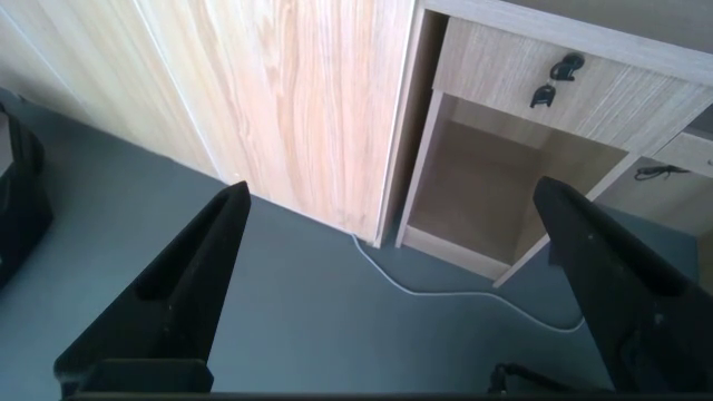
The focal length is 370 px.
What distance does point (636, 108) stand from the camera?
17.37 inches

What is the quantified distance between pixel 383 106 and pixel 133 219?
0.876 m

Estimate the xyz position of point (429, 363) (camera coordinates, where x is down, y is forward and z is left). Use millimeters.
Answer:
(371, 887, -181)

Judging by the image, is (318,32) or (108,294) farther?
(108,294)

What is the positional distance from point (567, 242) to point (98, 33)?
2.827ft

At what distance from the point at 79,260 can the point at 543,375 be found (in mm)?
1236

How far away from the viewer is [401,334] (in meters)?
0.919

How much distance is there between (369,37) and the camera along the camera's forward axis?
456mm

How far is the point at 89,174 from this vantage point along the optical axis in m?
1.128

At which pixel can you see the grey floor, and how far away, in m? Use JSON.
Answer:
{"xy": [312, 290], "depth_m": 0.967}

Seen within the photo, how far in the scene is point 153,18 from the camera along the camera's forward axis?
0.587m

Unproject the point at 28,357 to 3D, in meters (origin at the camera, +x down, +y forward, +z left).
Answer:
(0.340, 0.856, 0.764)

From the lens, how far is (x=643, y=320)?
80 millimetres

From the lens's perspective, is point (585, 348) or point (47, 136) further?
point (47, 136)

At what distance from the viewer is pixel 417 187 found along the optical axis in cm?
78.2

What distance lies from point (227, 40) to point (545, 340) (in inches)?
38.47

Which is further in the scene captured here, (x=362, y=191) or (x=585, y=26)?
(x=362, y=191)

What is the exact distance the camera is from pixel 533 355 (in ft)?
2.983
